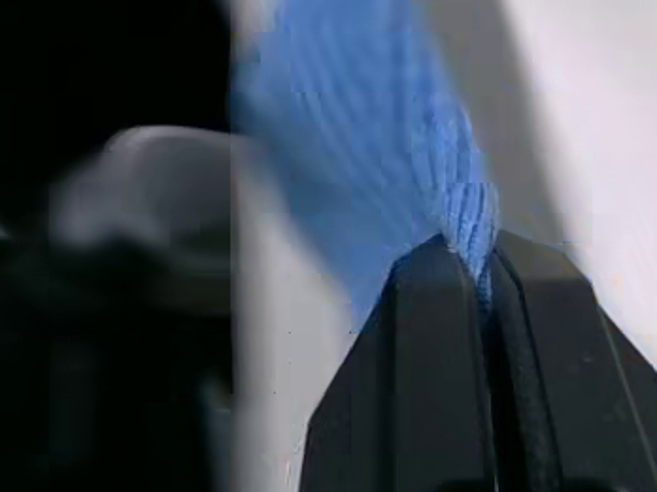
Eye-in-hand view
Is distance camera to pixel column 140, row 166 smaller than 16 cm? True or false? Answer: false
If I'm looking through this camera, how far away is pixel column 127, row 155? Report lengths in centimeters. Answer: ~37.1 cm
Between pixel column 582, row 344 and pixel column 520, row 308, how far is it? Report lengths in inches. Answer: ~0.3 in
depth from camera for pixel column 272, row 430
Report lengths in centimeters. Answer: ~15.5 cm
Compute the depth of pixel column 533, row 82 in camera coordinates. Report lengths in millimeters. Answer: ~160 mm
